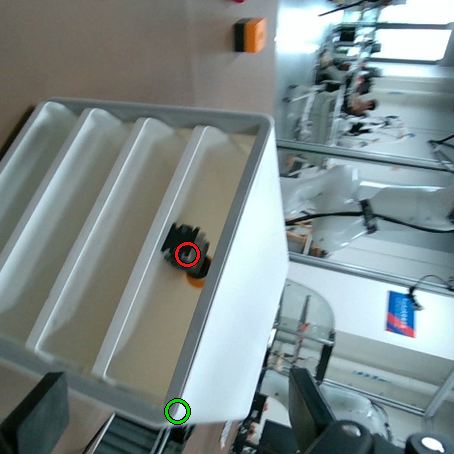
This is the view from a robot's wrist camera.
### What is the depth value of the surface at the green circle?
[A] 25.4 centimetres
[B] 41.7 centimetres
A

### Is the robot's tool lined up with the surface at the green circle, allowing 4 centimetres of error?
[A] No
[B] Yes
A

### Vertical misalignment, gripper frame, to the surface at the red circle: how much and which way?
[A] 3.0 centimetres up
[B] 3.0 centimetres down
A

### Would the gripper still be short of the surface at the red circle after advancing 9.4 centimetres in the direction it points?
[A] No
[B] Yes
B

